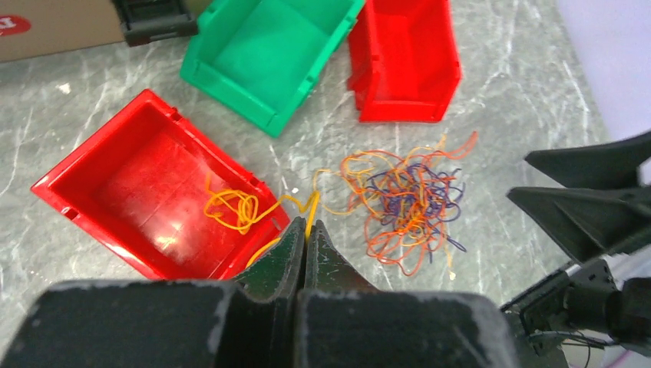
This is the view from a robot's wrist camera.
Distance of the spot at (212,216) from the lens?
That's 35.6 cm.
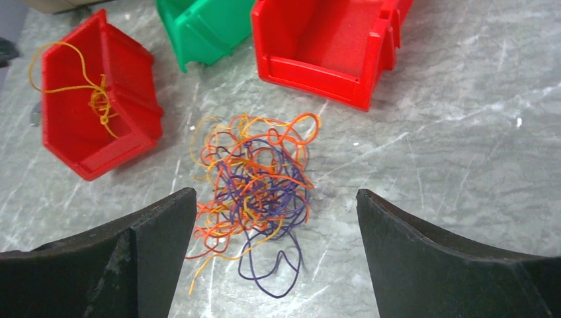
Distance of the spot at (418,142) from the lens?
That's 25.4 cm.
